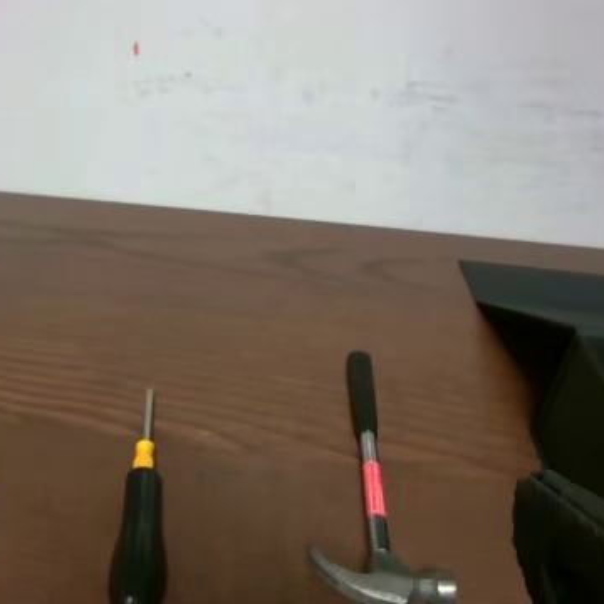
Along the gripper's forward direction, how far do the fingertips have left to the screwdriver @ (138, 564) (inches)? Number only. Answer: 3.7
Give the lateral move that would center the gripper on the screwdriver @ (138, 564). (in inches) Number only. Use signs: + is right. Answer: -2.0
